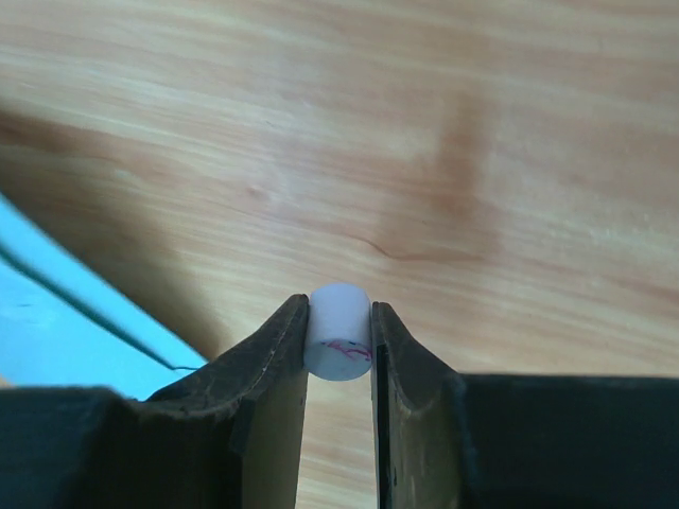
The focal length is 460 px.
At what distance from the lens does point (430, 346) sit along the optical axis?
20.1 cm

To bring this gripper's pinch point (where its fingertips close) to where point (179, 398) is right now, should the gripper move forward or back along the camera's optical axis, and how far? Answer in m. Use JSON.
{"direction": "back", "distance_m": 0.078}

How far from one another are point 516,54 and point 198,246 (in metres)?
0.15

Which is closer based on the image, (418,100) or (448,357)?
(418,100)

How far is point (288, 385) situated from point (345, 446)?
148 millimetres

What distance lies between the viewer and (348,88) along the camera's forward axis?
164 mm

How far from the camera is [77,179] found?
207 mm

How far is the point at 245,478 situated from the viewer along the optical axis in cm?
7.1

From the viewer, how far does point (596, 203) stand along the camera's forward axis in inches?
6.29

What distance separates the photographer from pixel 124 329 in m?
0.23

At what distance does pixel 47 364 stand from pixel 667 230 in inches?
12.11

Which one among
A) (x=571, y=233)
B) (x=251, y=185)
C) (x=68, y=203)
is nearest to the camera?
(x=571, y=233)

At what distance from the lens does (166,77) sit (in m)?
0.18

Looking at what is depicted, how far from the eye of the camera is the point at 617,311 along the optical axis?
17.4 centimetres

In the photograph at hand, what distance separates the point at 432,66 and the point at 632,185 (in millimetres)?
82

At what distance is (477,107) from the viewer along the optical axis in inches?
6.16

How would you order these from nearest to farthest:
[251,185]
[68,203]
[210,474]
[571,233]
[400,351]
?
[210,474]
[400,351]
[571,233]
[251,185]
[68,203]

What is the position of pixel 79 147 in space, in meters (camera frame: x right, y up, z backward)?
(-0.112, 0.046, -0.200)

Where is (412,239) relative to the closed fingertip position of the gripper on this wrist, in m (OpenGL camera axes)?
(0.029, 0.023, -0.033)

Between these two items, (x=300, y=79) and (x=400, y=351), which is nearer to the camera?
(x=400, y=351)

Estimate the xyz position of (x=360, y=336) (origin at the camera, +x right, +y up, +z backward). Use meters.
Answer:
(0.006, -0.023, -0.127)

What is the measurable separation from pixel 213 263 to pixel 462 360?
12.0cm

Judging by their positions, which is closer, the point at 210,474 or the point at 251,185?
the point at 210,474

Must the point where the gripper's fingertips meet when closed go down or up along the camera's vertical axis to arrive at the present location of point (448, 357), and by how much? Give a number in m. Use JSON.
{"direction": "down", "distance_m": 0.029}

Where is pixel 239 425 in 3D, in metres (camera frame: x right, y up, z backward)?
(-0.015, -0.025, -0.068)

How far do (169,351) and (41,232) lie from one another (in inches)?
3.27

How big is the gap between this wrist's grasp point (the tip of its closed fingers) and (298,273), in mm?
55
